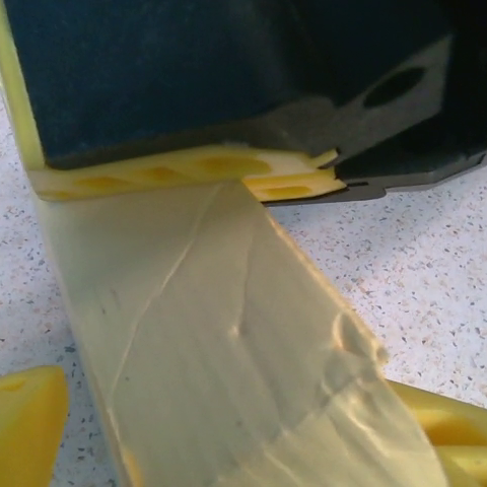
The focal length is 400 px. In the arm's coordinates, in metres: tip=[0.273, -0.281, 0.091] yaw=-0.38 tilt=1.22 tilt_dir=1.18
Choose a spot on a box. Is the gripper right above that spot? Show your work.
Box: at (206, 325)
Spot straight below the gripper: (190, 388)
Gap right in the image ~ 0.002 m
Gap up in the image ~ -0.006 m (measured in the arm's xy plane; from this camera angle, the point appears above the landing spot)
Image right, in the arm's axes = (cos(yaw), sin(yaw)) = (cos(-0.38), sin(-0.38)) = (0.929, -0.371)
Image up, in the arm's axes = (-sin(yaw), cos(yaw)) = (0.371, 0.929)
Move = gap right * image right + gap up * image up = 0.002 * (0.929, -0.371) + (-0.006) * (0.371, 0.929) = (0.000, -0.006) m
Target = tip + move = (0.273, -0.281) + (0.000, -0.006) = (0.273, -0.287) m
Distance to move = sqrt(0.000**2 + (-0.006)**2) = 0.006 m
Lined up (within 0.02 m)? 0.006 < 0.02, so yes
